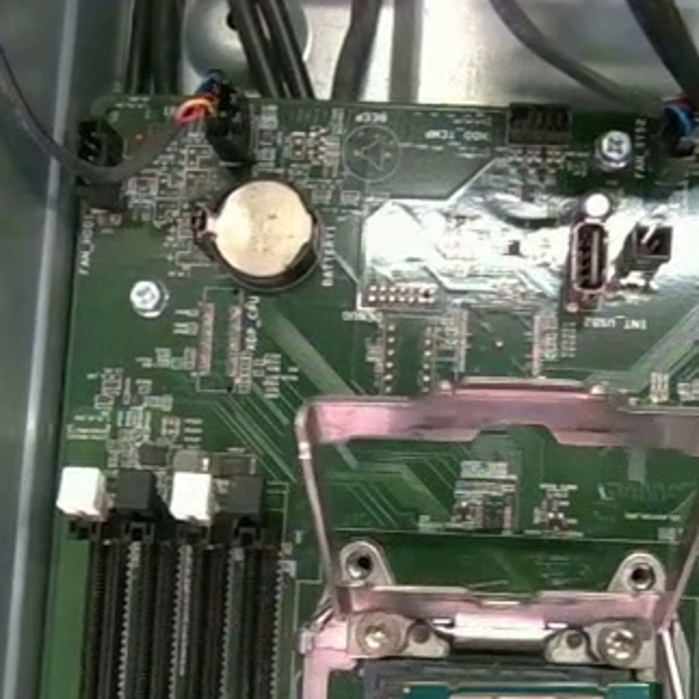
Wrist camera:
Planning a pinch grasp: is the round coin battery seen at (256, 230) narrower than the 0.4 inches finger gap?
Answer:
no
What's the depth of the round coin battery seen at (256, 230) in this frame?
Answer:
6.7 inches
